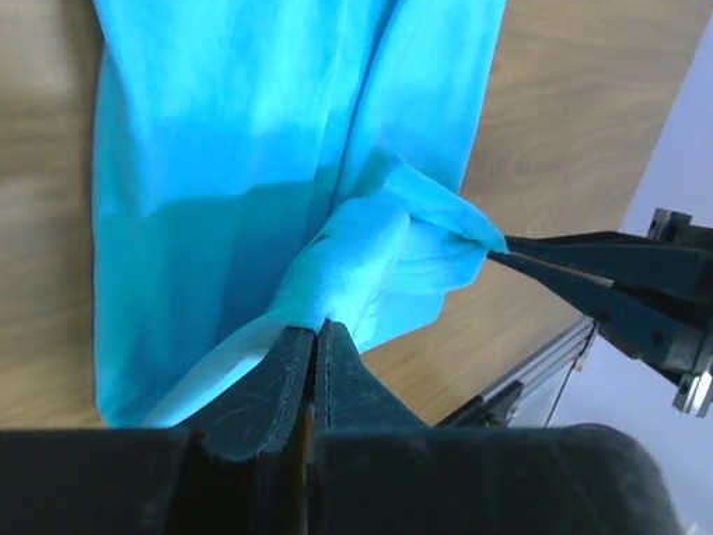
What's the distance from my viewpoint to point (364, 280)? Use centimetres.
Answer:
16.9 cm
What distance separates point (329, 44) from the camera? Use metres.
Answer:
0.209 m
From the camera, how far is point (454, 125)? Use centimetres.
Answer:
29.6 cm
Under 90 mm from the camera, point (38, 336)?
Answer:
nope
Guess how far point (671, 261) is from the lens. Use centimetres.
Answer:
24.0 cm
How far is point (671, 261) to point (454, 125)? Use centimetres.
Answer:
12.5 cm
